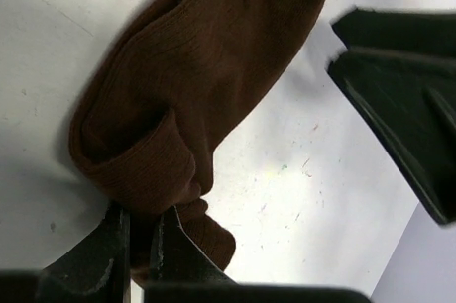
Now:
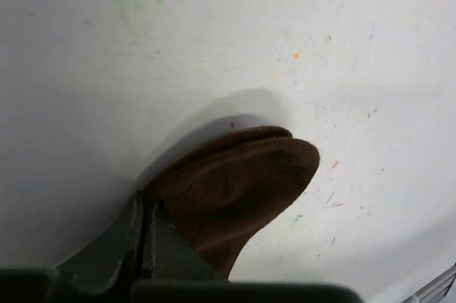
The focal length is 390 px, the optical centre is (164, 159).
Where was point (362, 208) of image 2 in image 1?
[320, 193]
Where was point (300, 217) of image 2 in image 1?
[285, 168]
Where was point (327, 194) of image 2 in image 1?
[305, 157]
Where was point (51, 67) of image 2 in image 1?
out of view
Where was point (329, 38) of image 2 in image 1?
out of view
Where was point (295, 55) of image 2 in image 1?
out of view
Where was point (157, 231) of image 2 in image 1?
on the gripper
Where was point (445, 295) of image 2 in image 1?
out of view
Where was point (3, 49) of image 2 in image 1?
out of view
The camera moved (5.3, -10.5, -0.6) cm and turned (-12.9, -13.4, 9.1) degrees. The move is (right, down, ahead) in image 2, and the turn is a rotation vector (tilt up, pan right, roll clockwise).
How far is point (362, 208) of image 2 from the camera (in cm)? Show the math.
Match in image 1: (320, 193)
Lens distortion: small
Without the rotation = (320, 193) rotated by (12.9, 13.4, -9.1) degrees = (439, 66)
Shift in y = 66 - 208 = -142 px
Pixels from centre = 66 - 159 = -93 px
Depth = (focal length * move down - pixels from centre * move ahead) / shift = (390 * (-10.5) - (-93) * (-0.6)) / (-142) = (-4095 - 55.8) / (-142) = -4150.8 / (-142) = 29.2 cm
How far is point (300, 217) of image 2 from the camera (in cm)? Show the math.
Match in image 1: (285, 168)
Lens distortion: small
Without the rotation = (285, 168) rotated by (12.9, 13.4, -9.1) degrees = (393, 45)
Shift in y = 45 - 217 = -172 px
Pixels from centre = 45 - 159 = -114 px
Depth = (focal length * move down - pixels from centre * move ahead) / shift = (390 * (-10.5) - (-114) * (-0.6)) / (-172) = (-4095 - 68.4) / (-172) = -4163.4 / (-172) = 24.2 cm
